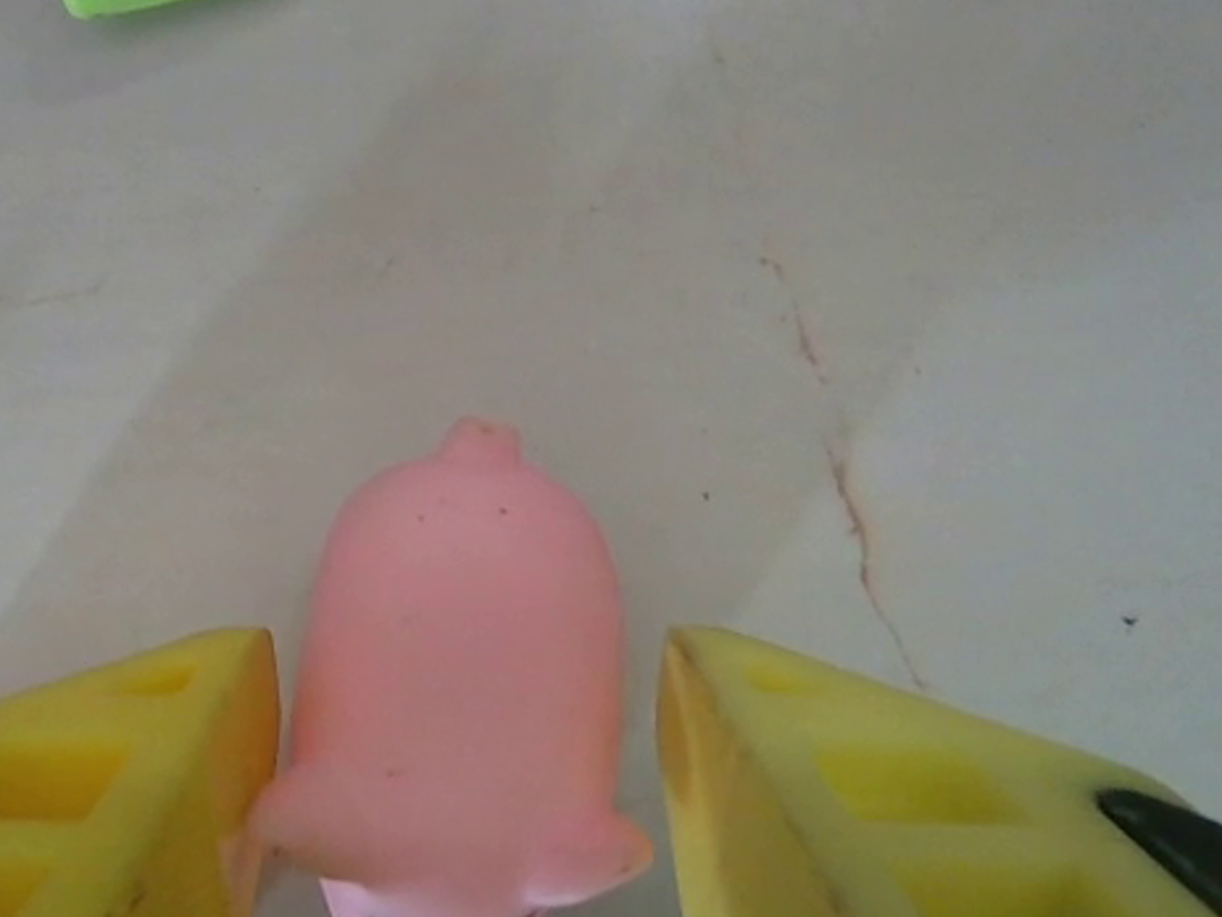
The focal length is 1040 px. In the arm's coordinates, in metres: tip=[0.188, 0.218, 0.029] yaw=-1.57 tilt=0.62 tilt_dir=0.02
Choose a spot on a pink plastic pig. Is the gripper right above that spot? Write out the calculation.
Pink plastic pig: at (443, 794)
Where the gripper would land: (473, 683)
Offset right in the image ≈ -0.002 m
Offset up in the image ≈ -0.003 m
Image right, in the arm's axes = (cos(yaw), sin(yaw)) = (cos(-1.57), sin(-1.57)) = (0.001, -1.000)
Image up, in the arm's axes = (-sin(yaw), cos(yaw)) = (1.000, 0.001)
Move = offset right * image right + offset up * image up = -0.002 * (0.001, -1.000) + (-0.003) * (1.000, 0.001) = (-0.003, 0.002) m
Target = tip + move = (0.188, 0.218) + (-0.003, 0.002) = (0.185, 0.220) m
Distance to move = sqrt((-0.003)^2 + 0.002^2) = 0.004 m
Lined up (within 0.02 m)? 0.004 < 0.02, so yes
